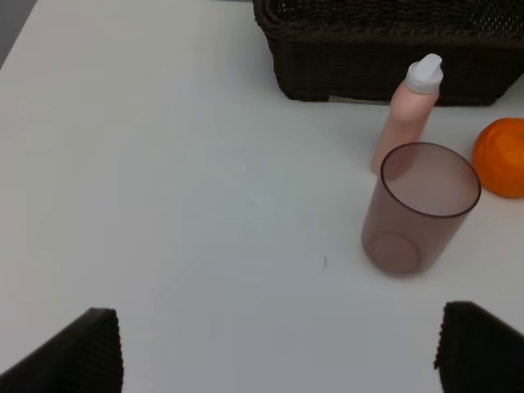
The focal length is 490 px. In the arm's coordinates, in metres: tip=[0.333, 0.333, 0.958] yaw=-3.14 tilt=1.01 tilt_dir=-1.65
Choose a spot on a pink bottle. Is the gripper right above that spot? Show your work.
Pink bottle: pixel (407, 111)
Going straight down, the gripper lands: below the image
Gap right in the image ≈ 0.134 m
Gap up in the image ≈ 0.245 m
Image right, in the arm's axes = (cos(yaw), sin(yaw)) = (cos(-3.14), sin(-3.14)) = (-1.000, -0.002)
Image up, in the arm's axes = (-sin(yaw), cos(yaw)) = (0.002, -1.000)
Move = gap right × image right + gap up × image up = 0.134 × (-1.000, -0.002) + 0.245 × (0.002, -1.000) = (-0.134, -0.245) m
New position = tip + move = (0.333, 0.333) + (-0.134, -0.245) = (0.199, 0.088) m
Distance to move = √((-0.134)² + (-0.245)²) = 0.279 m
Lined up (within 0.02 m)? 0.279 ≥ 0.02, so no
